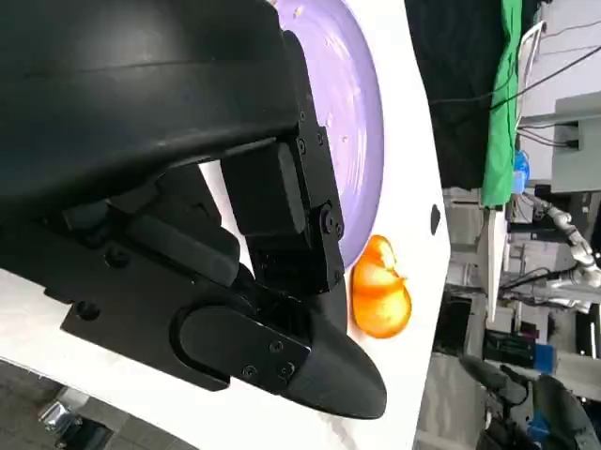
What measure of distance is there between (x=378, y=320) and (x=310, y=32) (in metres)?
0.256

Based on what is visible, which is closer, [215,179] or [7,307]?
[7,307]

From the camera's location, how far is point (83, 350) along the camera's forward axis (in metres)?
0.150

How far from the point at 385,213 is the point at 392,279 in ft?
0.331

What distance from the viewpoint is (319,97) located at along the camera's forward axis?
0.913 ft

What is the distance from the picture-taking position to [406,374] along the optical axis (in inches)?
21.40

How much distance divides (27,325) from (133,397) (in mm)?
62

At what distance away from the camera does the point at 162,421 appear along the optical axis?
7.24 inches

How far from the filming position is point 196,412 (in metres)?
0.203

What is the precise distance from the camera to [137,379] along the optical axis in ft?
0.565

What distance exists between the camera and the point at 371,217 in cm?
33.6

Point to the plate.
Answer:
(361, 112)

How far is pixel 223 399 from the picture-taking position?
0.219 metres

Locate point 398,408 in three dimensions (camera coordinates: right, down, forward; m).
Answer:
(0.132, 0.260, 0.522)

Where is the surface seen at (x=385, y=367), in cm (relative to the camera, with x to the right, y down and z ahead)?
(10.0, 17.8, 46.1)

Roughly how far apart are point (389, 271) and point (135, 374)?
25.1 centimetres
